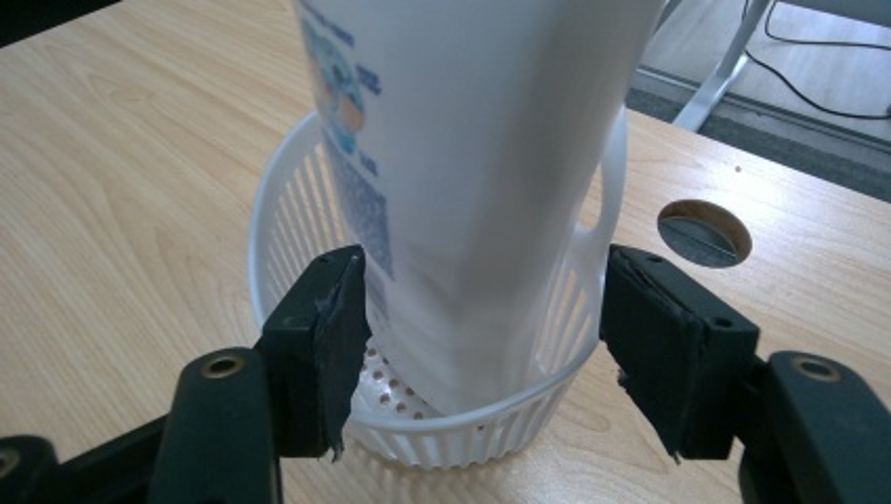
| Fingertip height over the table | 10.4 centimeters. |
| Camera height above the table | 19.7 centimeters. |
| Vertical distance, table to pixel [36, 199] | 0.0 centimeters. |
